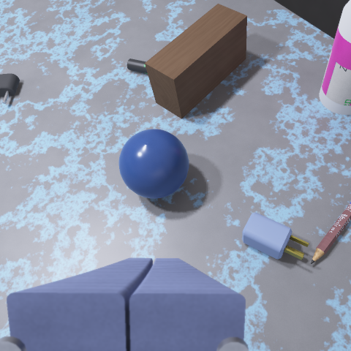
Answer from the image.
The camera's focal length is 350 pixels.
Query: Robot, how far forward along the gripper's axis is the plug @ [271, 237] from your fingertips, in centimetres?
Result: 18.0 centimetres
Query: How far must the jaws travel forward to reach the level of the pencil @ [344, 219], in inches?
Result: 8.0 inches
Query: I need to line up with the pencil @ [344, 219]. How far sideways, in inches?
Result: 5.9 inches to the right
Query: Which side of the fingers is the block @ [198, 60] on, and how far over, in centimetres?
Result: 1.9 centimetres to the right
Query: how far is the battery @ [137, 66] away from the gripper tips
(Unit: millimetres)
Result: 383 millimetres
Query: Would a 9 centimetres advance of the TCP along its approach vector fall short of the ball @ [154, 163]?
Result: yep
